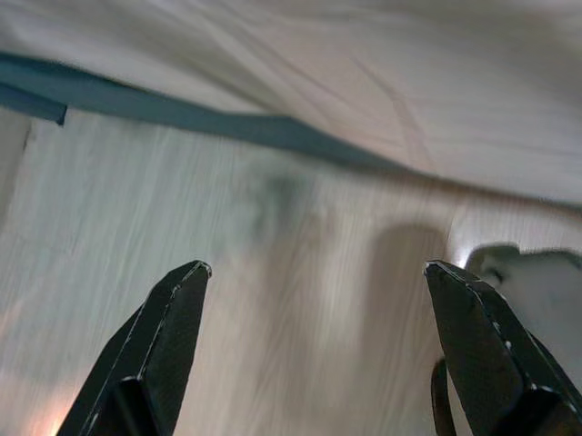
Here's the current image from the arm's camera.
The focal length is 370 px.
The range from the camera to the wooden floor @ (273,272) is 54 centimeters.
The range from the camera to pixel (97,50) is 26 centimeters.
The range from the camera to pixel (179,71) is 25 centimeters.
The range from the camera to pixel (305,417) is 50 centimeters.
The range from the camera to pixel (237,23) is 18 centimeters.
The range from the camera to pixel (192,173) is 58 centimeters.
